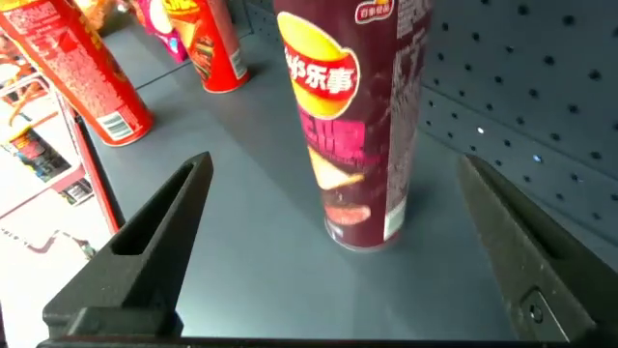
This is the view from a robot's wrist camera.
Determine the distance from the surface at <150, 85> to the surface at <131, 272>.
17.8 inches.
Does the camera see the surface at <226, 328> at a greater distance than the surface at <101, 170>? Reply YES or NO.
NO.
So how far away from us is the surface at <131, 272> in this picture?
3.0 inches.
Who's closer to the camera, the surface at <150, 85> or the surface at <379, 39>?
The surface at <379, 39>.
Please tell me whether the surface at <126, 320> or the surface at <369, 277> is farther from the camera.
The surface at <369, 277>.
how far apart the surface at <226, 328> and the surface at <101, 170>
10.4 inches.
